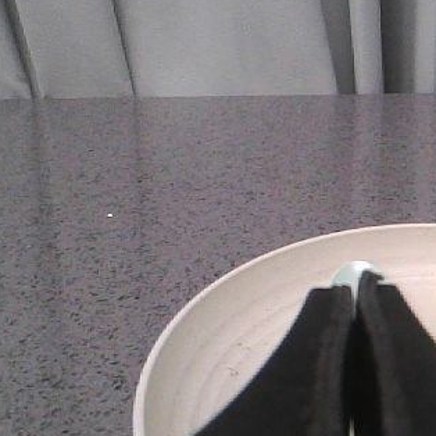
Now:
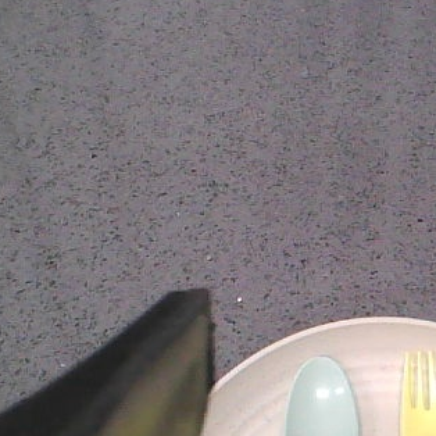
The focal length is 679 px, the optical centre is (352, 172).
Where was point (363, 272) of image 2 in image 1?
hidden
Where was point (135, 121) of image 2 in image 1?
[179, 163]
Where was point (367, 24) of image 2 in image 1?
[390, 113]
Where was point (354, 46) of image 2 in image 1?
[380, 123]
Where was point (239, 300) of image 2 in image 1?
hidden
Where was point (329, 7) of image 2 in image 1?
[356, 107]
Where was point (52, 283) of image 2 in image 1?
[90, 247]
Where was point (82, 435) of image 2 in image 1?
on the gripper
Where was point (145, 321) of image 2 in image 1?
on the gripper
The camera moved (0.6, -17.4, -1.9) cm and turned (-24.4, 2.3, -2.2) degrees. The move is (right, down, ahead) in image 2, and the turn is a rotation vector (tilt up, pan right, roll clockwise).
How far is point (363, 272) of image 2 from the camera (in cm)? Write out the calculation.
Same point in image 1: hidden, so can't triangulate
Depth: about 36.6 cm
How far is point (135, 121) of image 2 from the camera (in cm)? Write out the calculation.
Same point in image 1: (179, 163)
Lens distortion: small
Without the rotation = (179, 163) rotated by (24.4, -2.3, 2.2) degrees = (135, -157)
Shift in y = -157 - 121 = -278 px
Pixels from centre = -157 - 172 = -329 px
Depth = (focal length * move down - pixels from centre * move ahead) / shift = (679 * (-17.4) - (-329) * (-1.9)) / (-278) = (-11814.6 - 625.1) / (-278) = -12439.7 / (-278) = 44.7 cm
